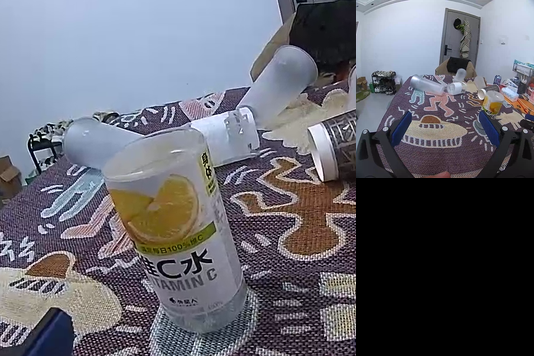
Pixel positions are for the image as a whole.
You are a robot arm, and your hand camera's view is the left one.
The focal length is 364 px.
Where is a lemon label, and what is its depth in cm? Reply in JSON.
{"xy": [177, 236], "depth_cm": 19.8}
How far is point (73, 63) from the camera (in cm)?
199.9
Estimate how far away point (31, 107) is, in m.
2.231
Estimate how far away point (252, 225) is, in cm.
34.6
